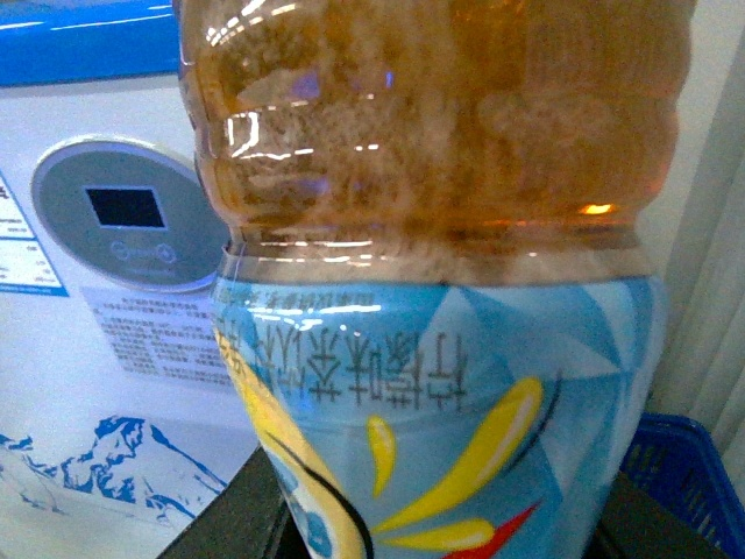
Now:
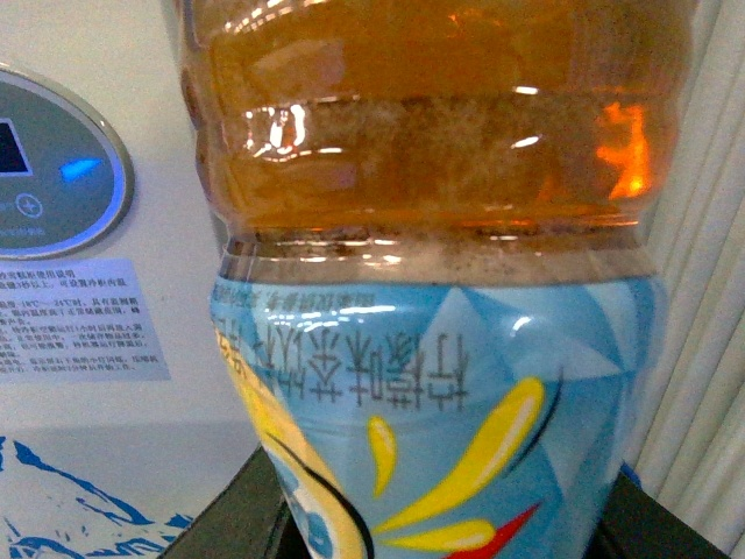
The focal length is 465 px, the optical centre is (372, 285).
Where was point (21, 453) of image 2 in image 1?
[155, 434]
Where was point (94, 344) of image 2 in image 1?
[211, 363]
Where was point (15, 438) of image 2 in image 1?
[152, 422]
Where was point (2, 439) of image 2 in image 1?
[142, 421]
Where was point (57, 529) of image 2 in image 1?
[180, 494]
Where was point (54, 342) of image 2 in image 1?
[180, 357]
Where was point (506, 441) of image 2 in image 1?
moved
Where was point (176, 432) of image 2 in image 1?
hidden
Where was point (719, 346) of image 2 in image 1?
out of view
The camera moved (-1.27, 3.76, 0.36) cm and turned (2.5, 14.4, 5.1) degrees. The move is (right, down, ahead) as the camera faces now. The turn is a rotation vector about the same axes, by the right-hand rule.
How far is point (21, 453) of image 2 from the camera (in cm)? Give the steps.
In image 1: (155, 434)
Lens distortion: small
Without the rotation = (155, 434) rotated by (-2.5, -14.4, -5.1) degrees = (3, 513)
Disparity in y = 513 - 453 = 60 px
Pixels from centre = 513 - 285 = 228 px
Depth = (focal length × move down - pixels from centre × move ahead) / disparity = (465 × 3.76 - 228 × 0.36) / 60 = (1748.4 - 82.08) / 60 = 1666.32 / 60 = 27.8 cm
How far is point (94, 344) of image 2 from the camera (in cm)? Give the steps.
In image 1: (211, 363)
Lens distortion: small
Without the rotation = (211, 363) rotated by (-2.5, -14.4, -5.1) degrees = (72, 418)
Disparity in y = 418 - 344 = 74 px
Pixels from centre = 418 - 285 = 133 px
Depth = (focal length × move down - pixels from centre × move ahead) / disparity = (465 × 3.76 - 133 × 0.36) / 74 = (1748.4 - 47.88) / 74 = 1700.52 / 74 = 23.0 cm
